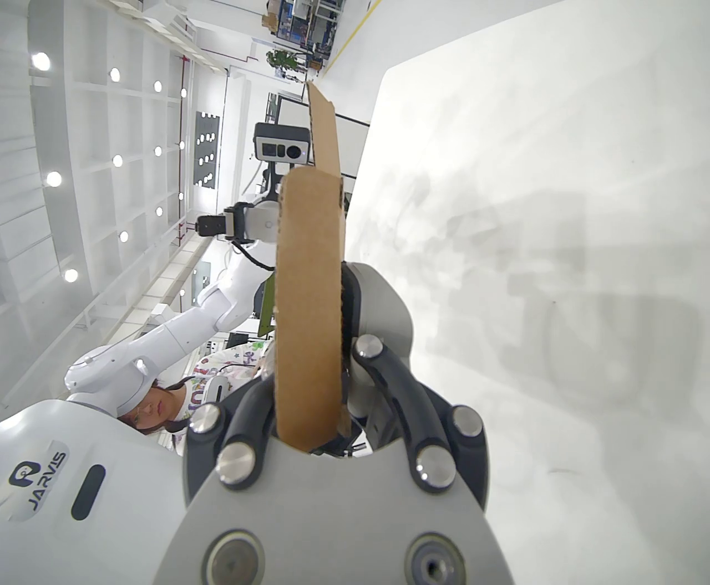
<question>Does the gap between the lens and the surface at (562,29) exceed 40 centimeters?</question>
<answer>No</answer>
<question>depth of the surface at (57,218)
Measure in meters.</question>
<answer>About 3.907 meters</answer>
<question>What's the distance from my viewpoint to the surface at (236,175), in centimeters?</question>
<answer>About 615.7 centimeters</answer>
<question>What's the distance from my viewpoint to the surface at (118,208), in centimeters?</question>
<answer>About 485.4 centimeters</answer>
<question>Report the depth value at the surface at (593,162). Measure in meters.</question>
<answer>About 0.159 meters</answer>
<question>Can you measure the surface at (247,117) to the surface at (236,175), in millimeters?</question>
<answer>About 1283 millimeters</answer>
